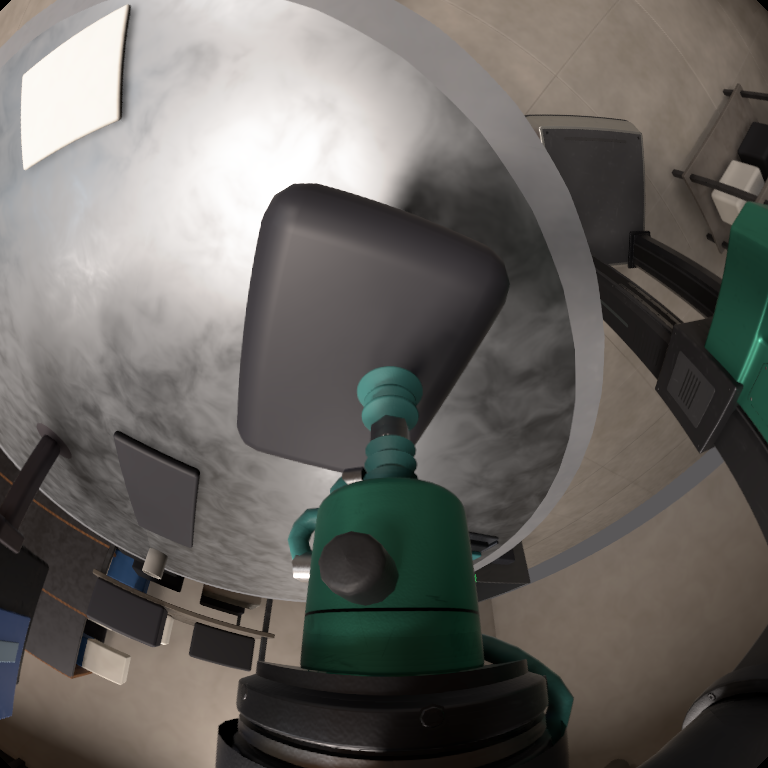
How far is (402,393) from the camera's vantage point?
11.1 cm

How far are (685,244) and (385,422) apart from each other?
1.86m

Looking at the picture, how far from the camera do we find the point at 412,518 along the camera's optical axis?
0.204ft

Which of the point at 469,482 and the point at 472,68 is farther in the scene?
the point at 469,482

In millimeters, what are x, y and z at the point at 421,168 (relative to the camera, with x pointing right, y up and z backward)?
(28, 163, -205)

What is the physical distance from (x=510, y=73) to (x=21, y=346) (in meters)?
1.50

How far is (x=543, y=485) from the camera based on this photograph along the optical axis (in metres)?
0.48

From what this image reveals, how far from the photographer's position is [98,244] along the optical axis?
221mm

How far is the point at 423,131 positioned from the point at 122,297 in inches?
13.31

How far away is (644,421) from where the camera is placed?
69.56 inches

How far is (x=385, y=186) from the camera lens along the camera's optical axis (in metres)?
0.21

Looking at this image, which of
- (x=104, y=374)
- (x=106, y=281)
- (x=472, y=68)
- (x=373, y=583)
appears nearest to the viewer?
(x=373, y=583)

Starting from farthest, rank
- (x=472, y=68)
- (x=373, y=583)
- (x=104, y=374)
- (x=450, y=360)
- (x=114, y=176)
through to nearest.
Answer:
(x=104, y=374)
(x=114, y=176)
(x=472, y=68)
(x=450, y=360)
(x=373, y=583)

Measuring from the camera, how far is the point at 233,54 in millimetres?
133

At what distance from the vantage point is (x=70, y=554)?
1.46 metres

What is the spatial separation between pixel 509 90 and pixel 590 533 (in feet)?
13.61

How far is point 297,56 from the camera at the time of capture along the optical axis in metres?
0.14

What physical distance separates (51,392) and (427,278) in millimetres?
664

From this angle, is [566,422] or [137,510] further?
[137,510]

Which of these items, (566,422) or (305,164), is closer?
(305,164)

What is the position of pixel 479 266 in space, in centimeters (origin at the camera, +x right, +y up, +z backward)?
(3.0, 3.7, -9.4)

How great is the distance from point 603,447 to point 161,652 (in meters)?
4.74

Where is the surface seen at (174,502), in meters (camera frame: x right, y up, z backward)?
(-0.412, -0.233, -0.512)
